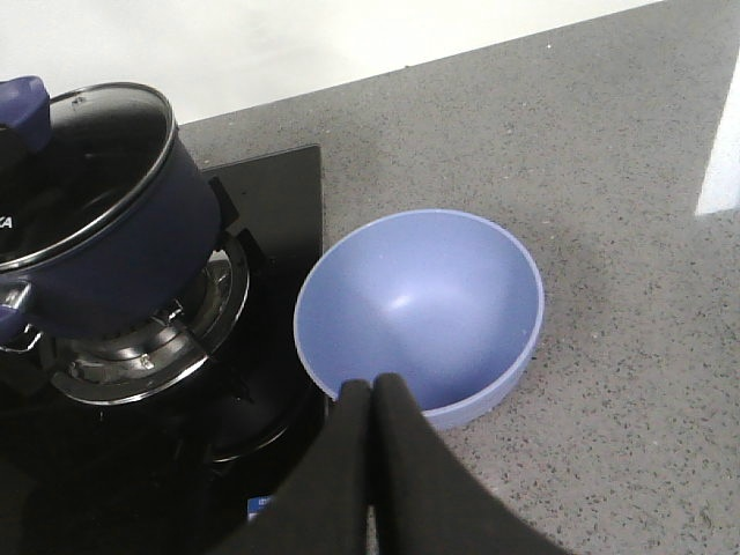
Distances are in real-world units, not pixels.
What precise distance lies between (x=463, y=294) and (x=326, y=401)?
0.400ft

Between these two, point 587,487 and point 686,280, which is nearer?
point 587,487

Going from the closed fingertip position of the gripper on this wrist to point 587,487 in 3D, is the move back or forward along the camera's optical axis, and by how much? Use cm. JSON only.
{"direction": "forward", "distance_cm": 20.3}

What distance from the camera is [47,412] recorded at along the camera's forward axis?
43.9 centimetres

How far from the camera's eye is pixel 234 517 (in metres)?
0.353

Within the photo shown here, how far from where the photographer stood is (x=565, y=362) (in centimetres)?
37.0

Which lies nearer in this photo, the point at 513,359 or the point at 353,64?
the point at 513,359

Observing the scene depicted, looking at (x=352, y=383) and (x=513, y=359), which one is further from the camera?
(x=513, y=359)

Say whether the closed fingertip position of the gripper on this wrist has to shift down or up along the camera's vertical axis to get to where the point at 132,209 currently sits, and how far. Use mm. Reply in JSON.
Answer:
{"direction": "up", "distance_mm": 65}

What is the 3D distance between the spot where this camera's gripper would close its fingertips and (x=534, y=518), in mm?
244

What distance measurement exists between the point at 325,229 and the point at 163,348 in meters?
0.166

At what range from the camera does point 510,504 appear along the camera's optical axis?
32.5cm

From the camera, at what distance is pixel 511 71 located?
1.907ft

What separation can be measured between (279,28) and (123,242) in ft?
1.119

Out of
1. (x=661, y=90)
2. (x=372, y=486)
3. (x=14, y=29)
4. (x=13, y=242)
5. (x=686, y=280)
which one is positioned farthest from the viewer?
(x=14, y=29)

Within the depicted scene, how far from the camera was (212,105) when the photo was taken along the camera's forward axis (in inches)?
25.67

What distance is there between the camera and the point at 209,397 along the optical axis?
0.414 m

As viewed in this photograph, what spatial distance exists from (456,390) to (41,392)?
0.329m

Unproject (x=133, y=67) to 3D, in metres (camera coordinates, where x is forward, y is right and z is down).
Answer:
(0.607, -0.256, -0.210)

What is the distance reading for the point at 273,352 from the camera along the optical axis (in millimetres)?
428

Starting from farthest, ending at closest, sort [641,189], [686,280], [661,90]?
1. [661,90]
2. [641,189]
3. [686,280]

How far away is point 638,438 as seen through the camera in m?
0.330

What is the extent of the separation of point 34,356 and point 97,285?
0.166 m

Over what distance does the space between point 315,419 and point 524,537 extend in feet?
1.098

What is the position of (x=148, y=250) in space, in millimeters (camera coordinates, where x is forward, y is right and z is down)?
(361, -143, -10)

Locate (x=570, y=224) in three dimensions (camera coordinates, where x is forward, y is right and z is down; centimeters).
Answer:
(44.0, 15.2, -3.1)

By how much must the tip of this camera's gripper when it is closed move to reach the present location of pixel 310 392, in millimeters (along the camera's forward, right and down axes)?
(281, -46, 58)
